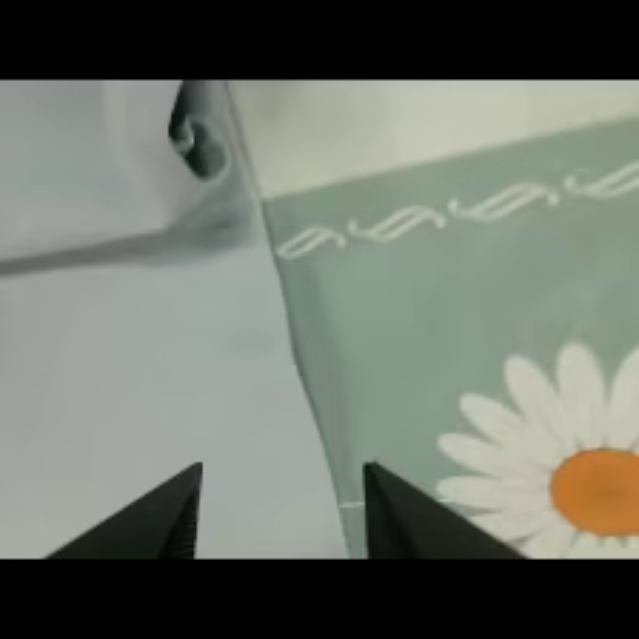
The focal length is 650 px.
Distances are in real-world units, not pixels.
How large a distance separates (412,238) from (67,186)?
145mm

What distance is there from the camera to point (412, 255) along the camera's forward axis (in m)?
0.241

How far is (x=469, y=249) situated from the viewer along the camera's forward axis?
0.233 m

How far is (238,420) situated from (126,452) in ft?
0.223

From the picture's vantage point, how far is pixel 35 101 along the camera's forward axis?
262 mm

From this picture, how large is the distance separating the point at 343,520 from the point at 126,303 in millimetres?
140

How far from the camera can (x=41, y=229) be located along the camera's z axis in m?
0.289

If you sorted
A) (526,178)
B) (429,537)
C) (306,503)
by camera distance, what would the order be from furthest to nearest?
(306,503) > (526,178) > (429,537)

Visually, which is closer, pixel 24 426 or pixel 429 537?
pixel 429 537

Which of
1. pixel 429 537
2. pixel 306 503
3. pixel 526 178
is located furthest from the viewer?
pixel 306 503

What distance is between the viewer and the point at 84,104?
0.840 ft

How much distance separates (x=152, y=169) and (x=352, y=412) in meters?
0.128

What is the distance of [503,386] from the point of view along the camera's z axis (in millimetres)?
251

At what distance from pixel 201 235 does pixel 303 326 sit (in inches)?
2.20

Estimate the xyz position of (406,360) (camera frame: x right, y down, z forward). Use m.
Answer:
(0.051, 0.002, 0.259)

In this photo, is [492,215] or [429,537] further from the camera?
[492,215]

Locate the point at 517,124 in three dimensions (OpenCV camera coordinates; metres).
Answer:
(0.078, -0.075, 0.212)

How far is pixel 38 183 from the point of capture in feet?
0.915

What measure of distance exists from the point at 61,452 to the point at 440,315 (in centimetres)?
21.1

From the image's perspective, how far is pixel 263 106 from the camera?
23.5 cm

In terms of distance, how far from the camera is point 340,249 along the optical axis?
0.816ft

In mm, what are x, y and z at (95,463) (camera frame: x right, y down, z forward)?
(-94, 56, 339)

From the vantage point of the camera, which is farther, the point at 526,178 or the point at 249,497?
the point at 249,497
